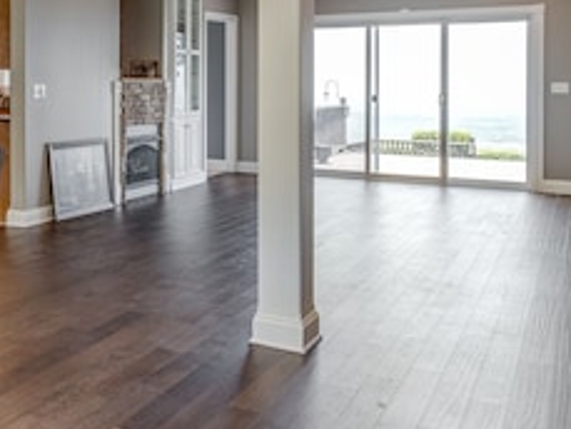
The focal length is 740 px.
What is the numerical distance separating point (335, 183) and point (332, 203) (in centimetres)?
145

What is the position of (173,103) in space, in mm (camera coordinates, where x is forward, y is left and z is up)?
(8006, 1205, 1188)

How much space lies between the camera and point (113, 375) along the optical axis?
3.03 meters

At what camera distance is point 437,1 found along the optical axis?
8913mm

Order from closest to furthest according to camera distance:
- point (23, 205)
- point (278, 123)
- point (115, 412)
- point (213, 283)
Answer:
1. point (115, 412)
2. point (278, 123)
3. point (213, 283)
4. point (23, 205)

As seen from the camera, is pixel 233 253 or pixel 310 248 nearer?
pixel 310 248

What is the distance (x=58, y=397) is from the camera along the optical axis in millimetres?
2768

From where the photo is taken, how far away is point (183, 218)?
6.52 m

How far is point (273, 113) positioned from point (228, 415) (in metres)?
1.26

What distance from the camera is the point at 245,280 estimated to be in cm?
462

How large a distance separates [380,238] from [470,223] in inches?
44.8

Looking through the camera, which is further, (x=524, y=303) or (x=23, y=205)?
(x=23, y=205)

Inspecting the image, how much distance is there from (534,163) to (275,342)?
6148mm

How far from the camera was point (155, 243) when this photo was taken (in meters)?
5.49

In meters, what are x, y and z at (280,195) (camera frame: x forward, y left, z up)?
(3.37, 0.04, 0.09)

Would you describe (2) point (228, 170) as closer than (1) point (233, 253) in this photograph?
No

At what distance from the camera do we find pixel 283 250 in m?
3.41

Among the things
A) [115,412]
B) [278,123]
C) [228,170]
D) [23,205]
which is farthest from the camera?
[228,170]

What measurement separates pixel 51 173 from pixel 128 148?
1.29 meters

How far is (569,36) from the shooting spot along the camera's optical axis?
862cm

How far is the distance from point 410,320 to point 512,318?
1.69ft

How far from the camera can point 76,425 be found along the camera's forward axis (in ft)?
8.46

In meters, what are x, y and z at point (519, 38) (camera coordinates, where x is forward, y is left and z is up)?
(8.90, -2.45, 1.97)
